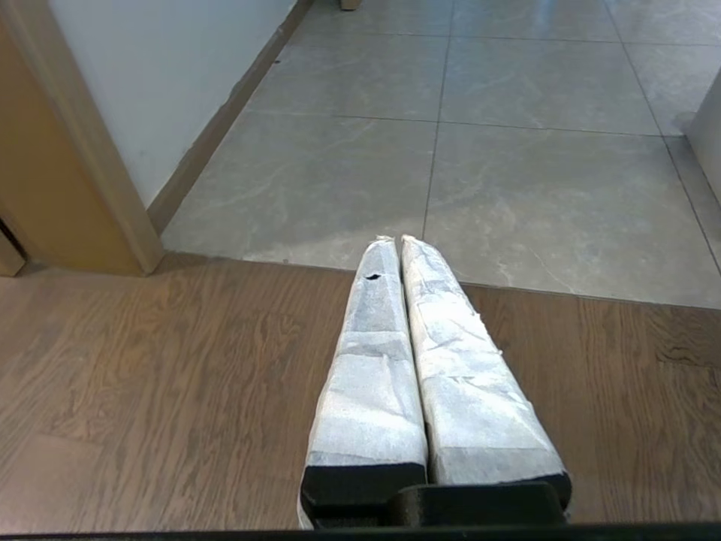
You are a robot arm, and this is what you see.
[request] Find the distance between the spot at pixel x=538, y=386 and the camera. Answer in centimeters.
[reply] 84.7 cm
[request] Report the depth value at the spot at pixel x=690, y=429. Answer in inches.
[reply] 31.0 in
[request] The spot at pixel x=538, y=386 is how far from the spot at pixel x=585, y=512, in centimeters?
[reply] 20.7 cm
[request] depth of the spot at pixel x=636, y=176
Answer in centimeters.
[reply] 124.0 cm
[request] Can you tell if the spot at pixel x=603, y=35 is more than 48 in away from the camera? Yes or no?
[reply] yes
